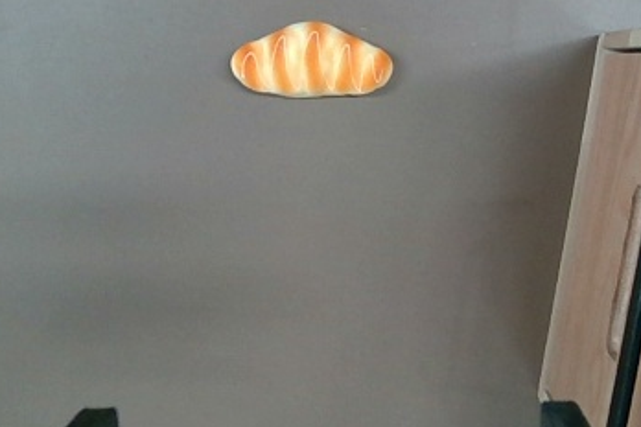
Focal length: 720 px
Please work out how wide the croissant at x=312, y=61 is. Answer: 6.3 centimetres
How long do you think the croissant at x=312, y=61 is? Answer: 13.5 centimetres
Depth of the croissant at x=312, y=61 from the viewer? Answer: 59.2 centimetres
